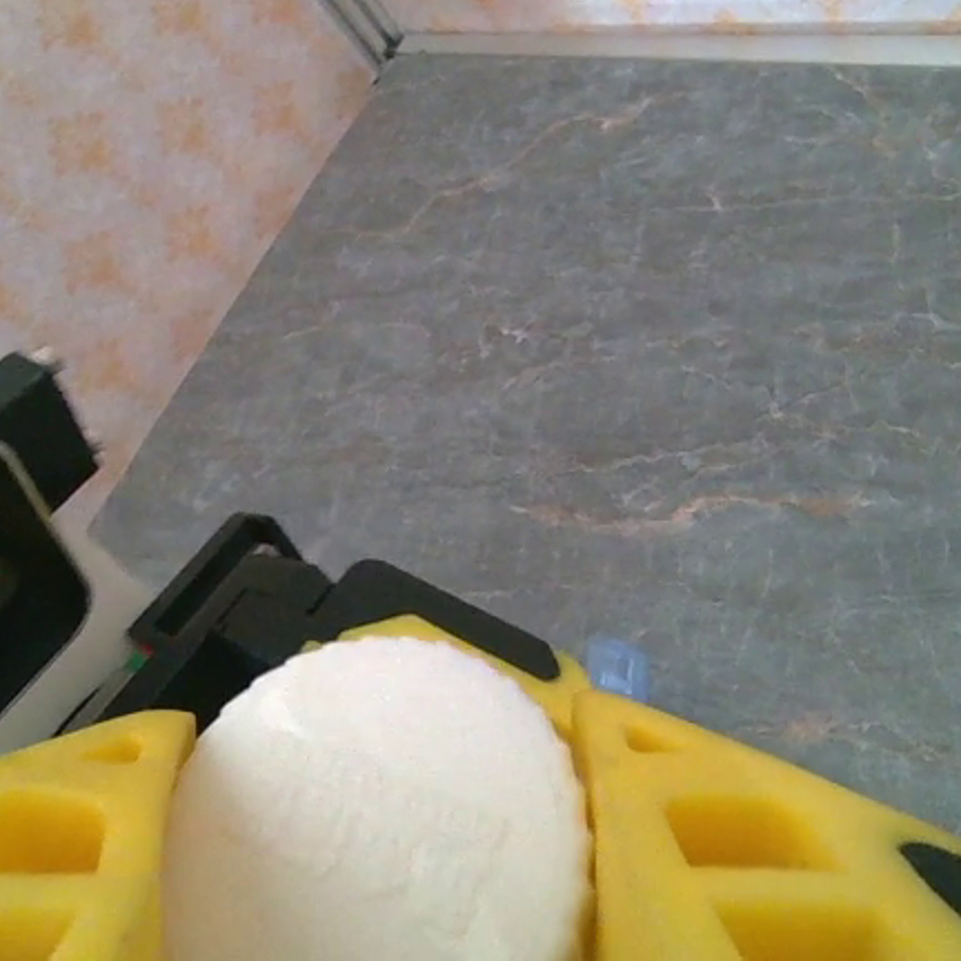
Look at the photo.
how far is the ribbed white cap at pixel (379, 806) away from the gripper tips
Answer in millimetres. A rough figure will do.
17 mm

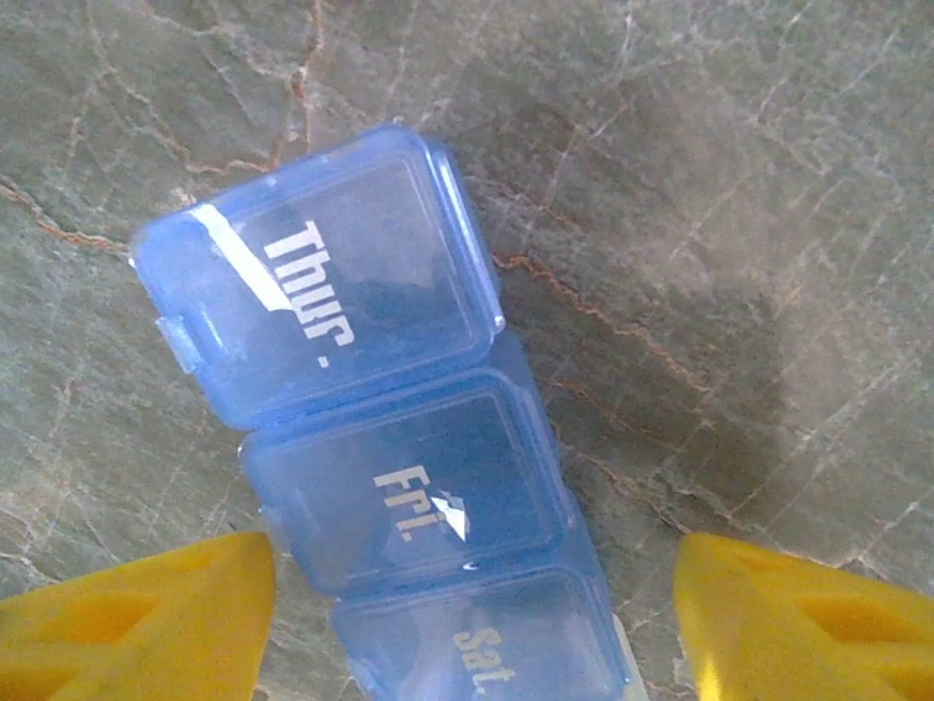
how far is the pill organiser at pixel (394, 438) away from the gripper tips
a: 27 mm
b: 130 mm
c: 59 mm
d: 12 mm
a: 27 mm

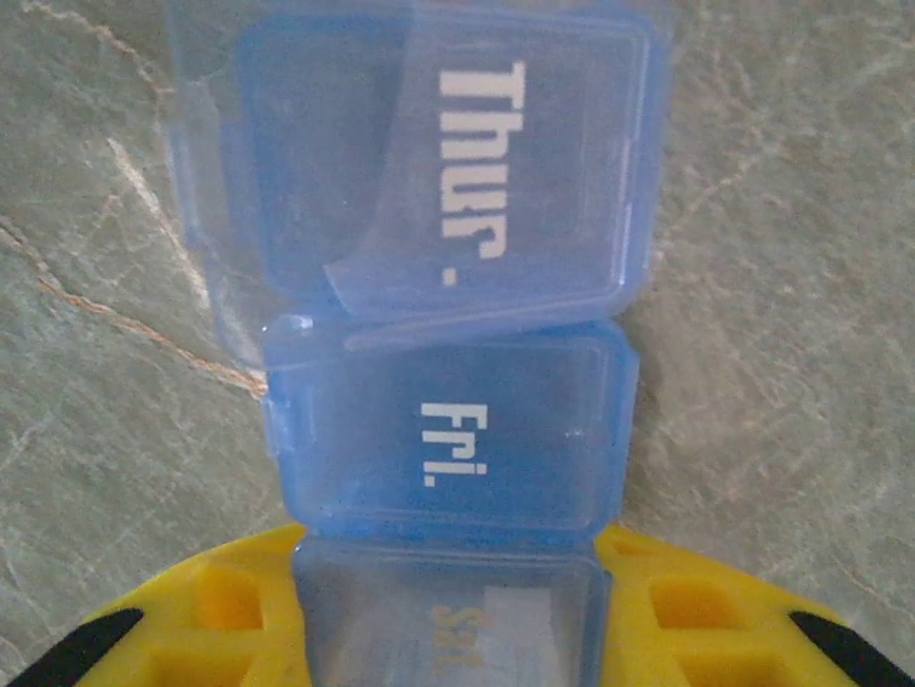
how far is the blue pill organiser at pixel (451, 430) away from the gripper tips
a: 23 mm
b: 38 mm
c: 105 mm
d: 63 mm
b: 38 mm

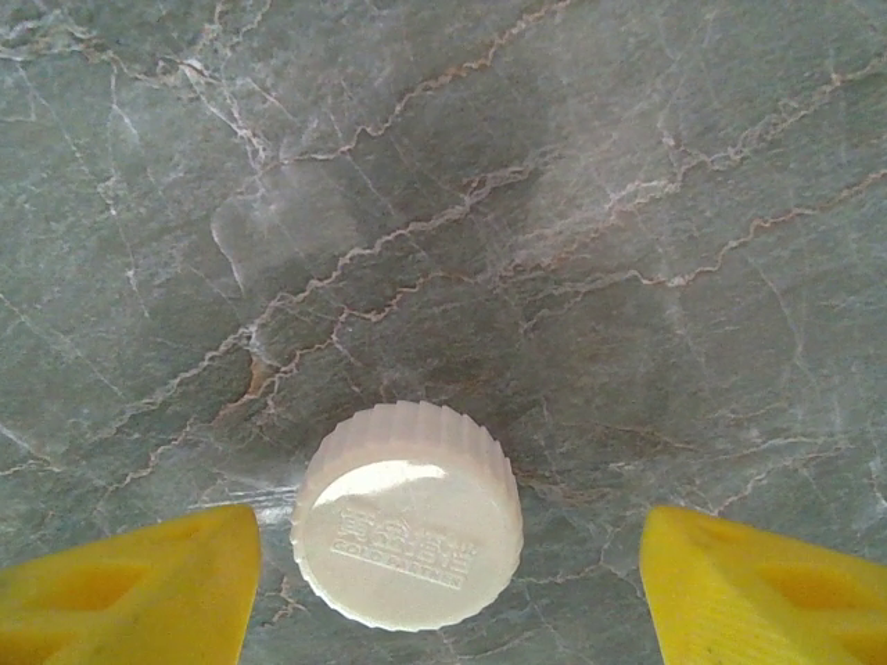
how far is the white ribbed bottle cap at pixel (406, 514) away from the gripper tips
Answer in millimetres. A rough figure will do.
9 mm

